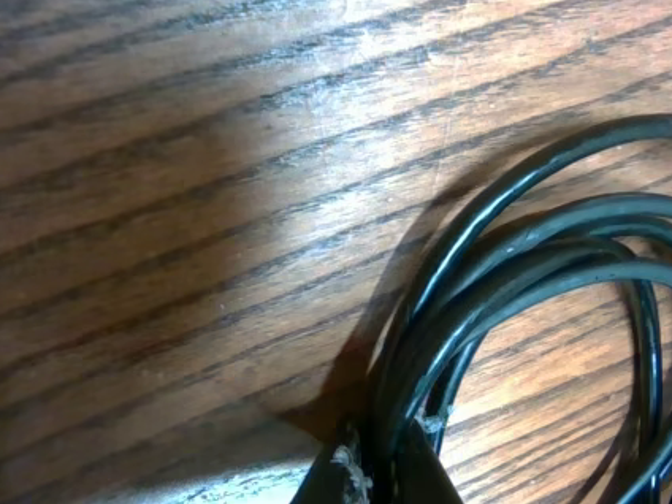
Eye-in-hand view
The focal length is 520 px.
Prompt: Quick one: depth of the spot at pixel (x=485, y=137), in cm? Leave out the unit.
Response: 9.2

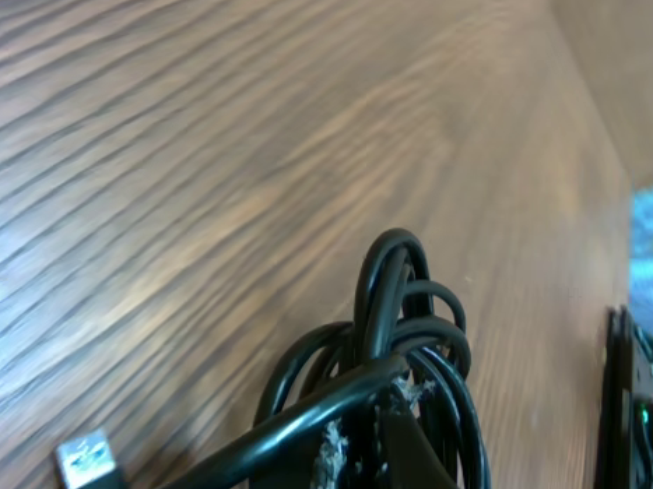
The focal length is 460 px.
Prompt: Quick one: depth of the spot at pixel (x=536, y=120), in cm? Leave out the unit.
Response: 49.5

